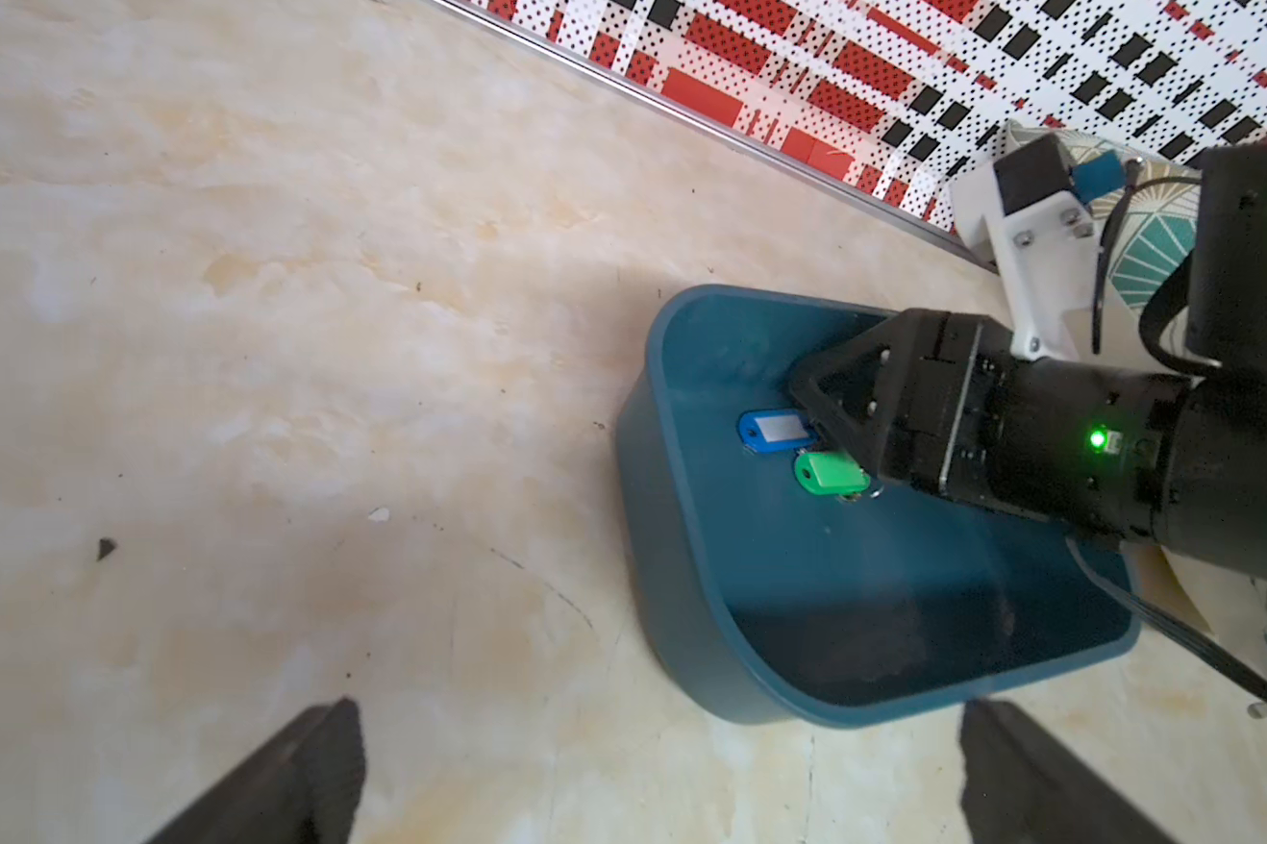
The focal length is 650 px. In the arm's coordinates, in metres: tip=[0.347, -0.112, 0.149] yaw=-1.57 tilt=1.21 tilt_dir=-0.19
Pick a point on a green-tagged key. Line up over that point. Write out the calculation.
Green-tagged key: at (827, 474)
Spot straight below the gripper: (446, 842)
Error right in the image ≈ 0.158 m
Error up in the image ≈ 0.151 m
Image right, in the arm's axes = (cos(yaw), sin(yaw)) = (cos(-1.57), sin(-1.57)) = (0.001, -1.000)
Image up, in the arm's axes = (-sin(yaw), cos(yaw)) = (1.000, 0.001)
Move = error right × image right + error up × image up = 0.158 × (0.001, -1.000) + 0.151 × (1.000, 0.001) = (0.151, -0.158) m
New position = tip + move = (0.347, -0.112) + (0.151, -0.158) = (0.498, -0.270) m
Length of the move = √(0.151² + (-0.158)²) = 0.219 m
Lined up before moving (within 0.02 m)? 0.219 ≥ 0.02, so no
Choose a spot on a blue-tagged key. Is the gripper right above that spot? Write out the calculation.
Blue-tagged key: at (772, 431)
Spot straight below the gripper: (446, 842)
Error right in the image ≈ 0.127 m
Error up in the image ≈ 0.166 m
Image right, in the arm's axes = (cos(yaw), sin(yaw)) = (cos(-1.57), sin(-1.57)) = (0.001, -1.000)
Image up, in the arm's axes = (-sin(yaw), cos(yaw)) = (1.000, 0.001)
Move = error right × image right + error up × image up = 0.127 × (0.001, -1.000) + 0.166 × (1.000, 0.001) = (0.166, -0.127) m
New position = tip + move = (0.347, -0.112) + (0.166, -0.127) = (0.513, -0.239) m
Length of the move = √(0.166² + (-0.127)²) = 0.209 m
Lined up (within 0.02 m)? 0.209 ≥ 0.02, so no
